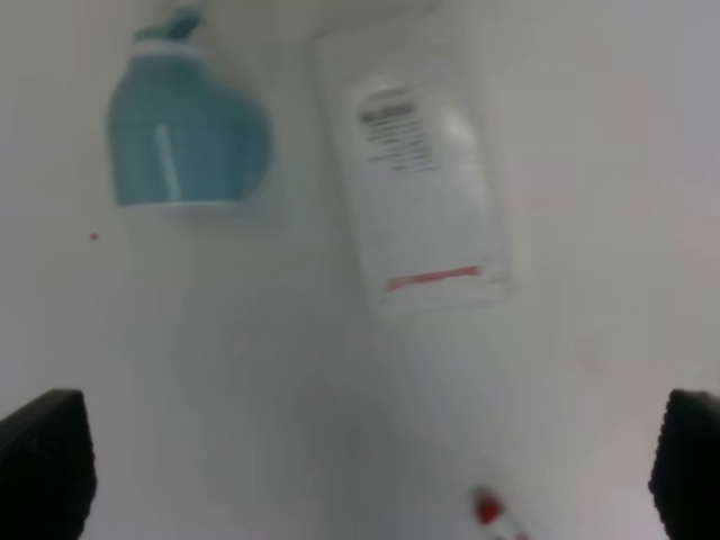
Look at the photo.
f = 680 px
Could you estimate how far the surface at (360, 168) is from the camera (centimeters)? Close to 36.5 centimeters.
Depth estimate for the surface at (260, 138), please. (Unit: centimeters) Roughly 38.5 centimeters.
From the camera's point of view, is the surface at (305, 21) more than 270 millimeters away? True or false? true
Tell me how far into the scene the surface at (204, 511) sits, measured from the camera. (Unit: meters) About 0.406 meters.
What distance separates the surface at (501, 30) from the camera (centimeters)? It's roughly 36.0 centimeters from the lens.
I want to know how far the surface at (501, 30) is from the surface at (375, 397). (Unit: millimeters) 208 millimeters
